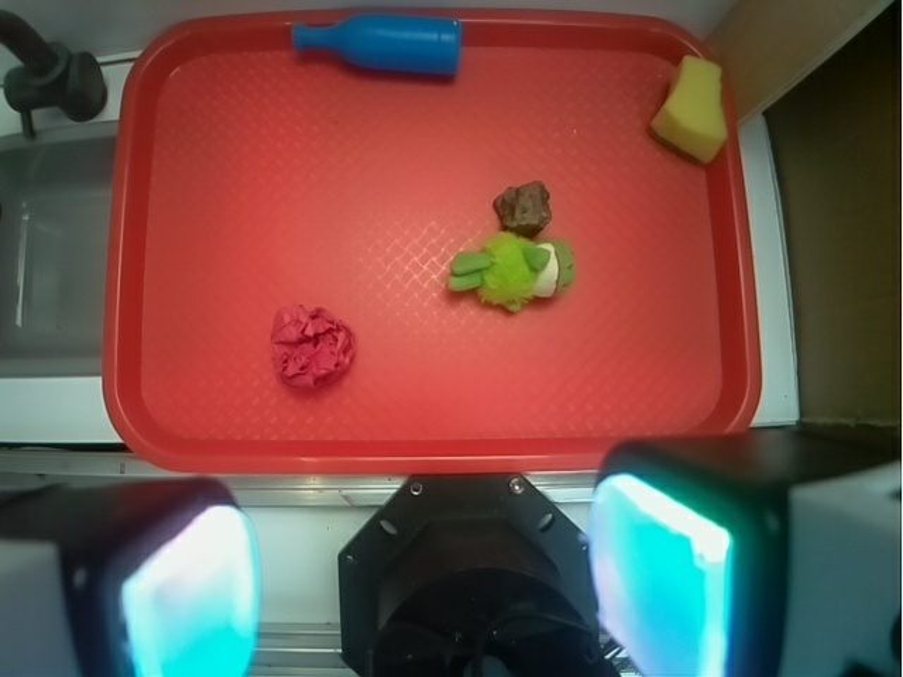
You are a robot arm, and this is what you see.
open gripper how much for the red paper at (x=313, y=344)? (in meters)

Somewhere near 0.047 meters.

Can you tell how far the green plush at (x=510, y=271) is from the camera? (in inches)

Around 10.3 inches.

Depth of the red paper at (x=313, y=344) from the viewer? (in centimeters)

Depth: 26.8 centimeters.

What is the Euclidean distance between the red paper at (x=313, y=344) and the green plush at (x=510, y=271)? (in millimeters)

Roughly 119 millimeters in a straight line.

